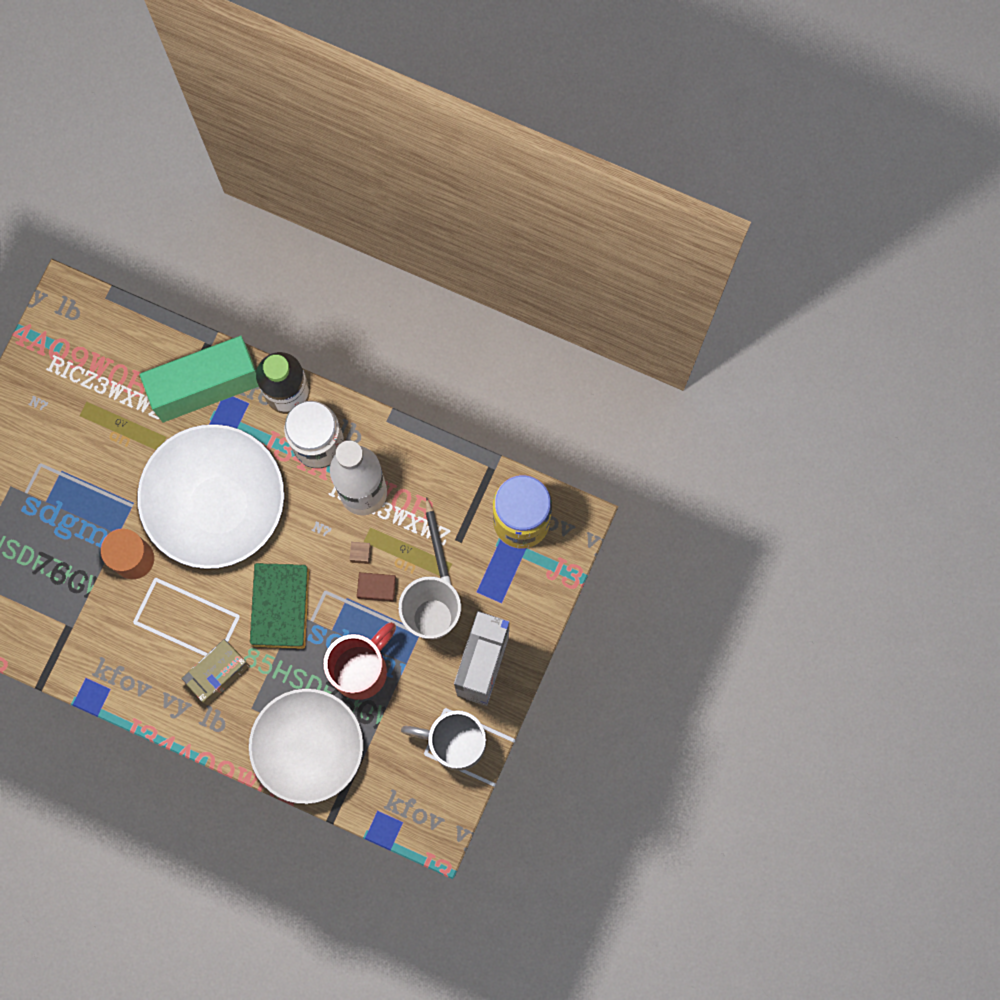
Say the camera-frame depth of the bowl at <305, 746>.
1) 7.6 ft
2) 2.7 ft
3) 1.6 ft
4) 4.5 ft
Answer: 1
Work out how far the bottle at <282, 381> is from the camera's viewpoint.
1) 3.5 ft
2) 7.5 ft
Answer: 2
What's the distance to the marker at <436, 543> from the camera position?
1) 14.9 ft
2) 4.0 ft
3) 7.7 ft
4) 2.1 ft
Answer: 3
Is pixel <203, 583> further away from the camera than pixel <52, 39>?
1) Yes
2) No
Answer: 2
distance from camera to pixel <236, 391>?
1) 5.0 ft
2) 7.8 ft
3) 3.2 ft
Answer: 2
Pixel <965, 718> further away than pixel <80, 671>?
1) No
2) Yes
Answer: 2
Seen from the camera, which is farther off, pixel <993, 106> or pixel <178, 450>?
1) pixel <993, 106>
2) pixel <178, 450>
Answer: 1
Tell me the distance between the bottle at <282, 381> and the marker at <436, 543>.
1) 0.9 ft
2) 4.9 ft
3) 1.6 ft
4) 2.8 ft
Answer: 1
